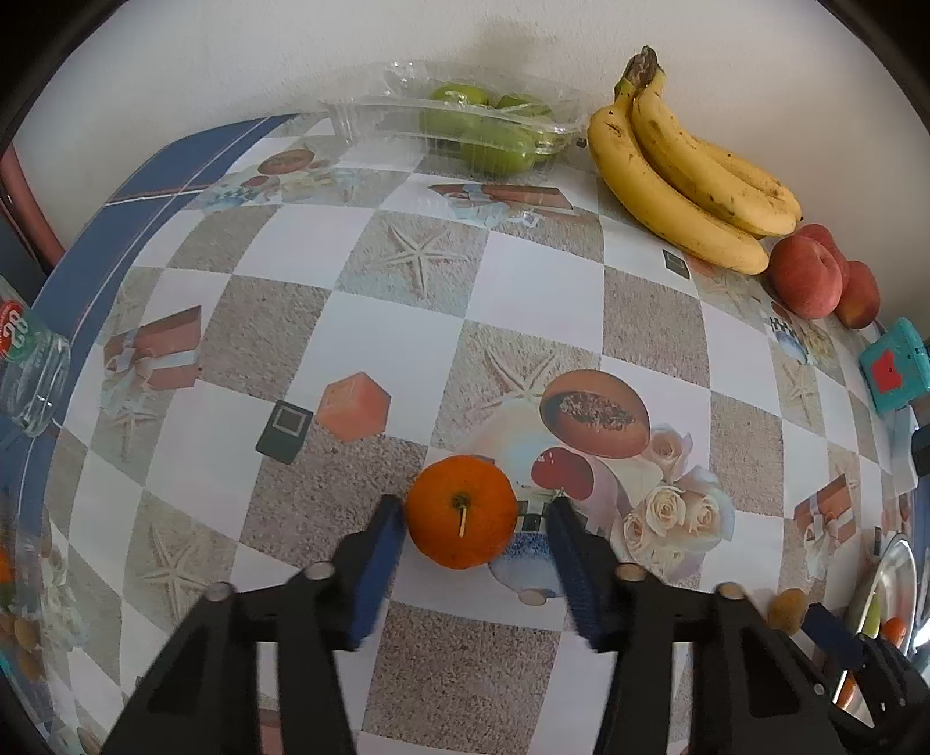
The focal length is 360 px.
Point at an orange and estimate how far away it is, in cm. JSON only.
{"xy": [460, 504], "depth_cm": 10.4}
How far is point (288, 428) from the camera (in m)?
0.136
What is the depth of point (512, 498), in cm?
11.5
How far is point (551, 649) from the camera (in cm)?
11.4
